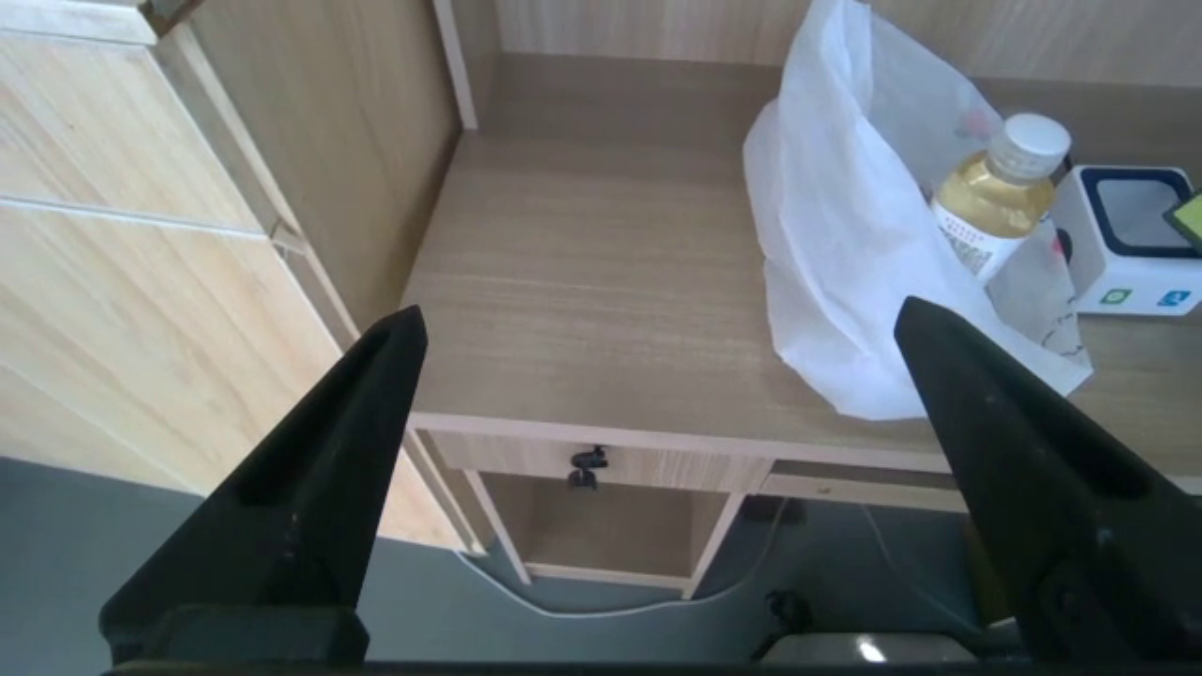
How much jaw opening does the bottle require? 5.6 cm
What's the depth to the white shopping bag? 41.2 cm
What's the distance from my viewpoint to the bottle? 37.7 cm
